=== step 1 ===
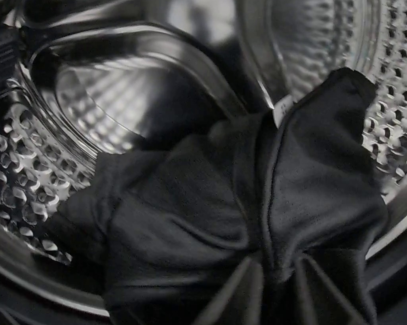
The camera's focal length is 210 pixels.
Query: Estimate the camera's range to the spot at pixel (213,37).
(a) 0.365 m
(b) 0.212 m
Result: b
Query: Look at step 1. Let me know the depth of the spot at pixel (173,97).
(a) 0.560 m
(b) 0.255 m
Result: b
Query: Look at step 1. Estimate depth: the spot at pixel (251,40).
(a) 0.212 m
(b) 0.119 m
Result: a
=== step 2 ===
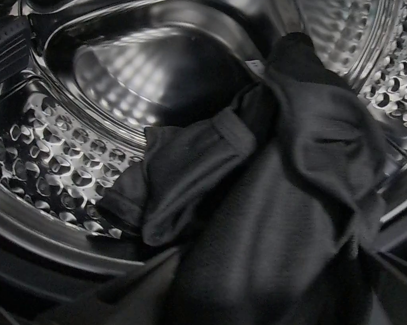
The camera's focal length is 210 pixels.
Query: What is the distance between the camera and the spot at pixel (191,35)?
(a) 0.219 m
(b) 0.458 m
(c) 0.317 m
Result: a
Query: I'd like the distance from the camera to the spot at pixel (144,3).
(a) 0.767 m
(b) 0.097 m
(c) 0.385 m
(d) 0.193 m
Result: d
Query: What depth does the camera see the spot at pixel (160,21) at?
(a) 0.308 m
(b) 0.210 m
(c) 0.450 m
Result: b
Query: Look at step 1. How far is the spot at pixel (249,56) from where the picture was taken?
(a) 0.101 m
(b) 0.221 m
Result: b
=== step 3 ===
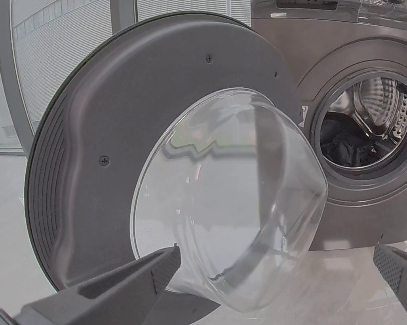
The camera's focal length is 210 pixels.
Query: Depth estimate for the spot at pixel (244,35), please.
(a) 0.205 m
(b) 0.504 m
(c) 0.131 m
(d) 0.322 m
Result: a
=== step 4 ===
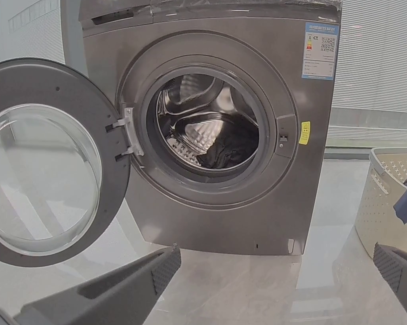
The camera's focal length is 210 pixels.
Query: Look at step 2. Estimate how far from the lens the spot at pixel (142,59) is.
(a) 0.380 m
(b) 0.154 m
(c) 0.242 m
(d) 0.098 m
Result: c
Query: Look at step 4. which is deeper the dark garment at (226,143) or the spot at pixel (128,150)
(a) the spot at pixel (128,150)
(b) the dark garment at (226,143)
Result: b
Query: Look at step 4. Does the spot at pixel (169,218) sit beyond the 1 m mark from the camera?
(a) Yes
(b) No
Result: b
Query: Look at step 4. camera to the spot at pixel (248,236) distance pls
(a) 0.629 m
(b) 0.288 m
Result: a
